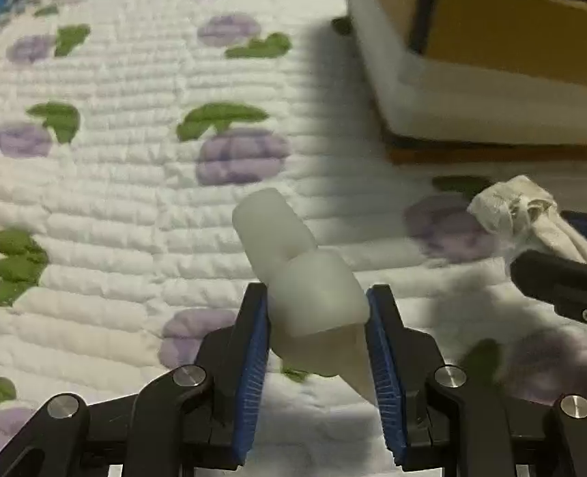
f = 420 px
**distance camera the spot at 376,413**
Along the camera's viewing axis, the spot at 376,413 is 155 mm out.

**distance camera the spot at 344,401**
Along the camera's viewing axis, the spot at 344,401 is 158 mm out.

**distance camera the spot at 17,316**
Along the camera's viewing axis, the spot at 17,316 is 149 mm out.

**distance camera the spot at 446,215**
Along the camera's viewing axis, the spot at 446,215 is 202 mm out.

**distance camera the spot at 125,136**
Along the camera's viewing axis, the spot at 125,136 is 227 mm out.

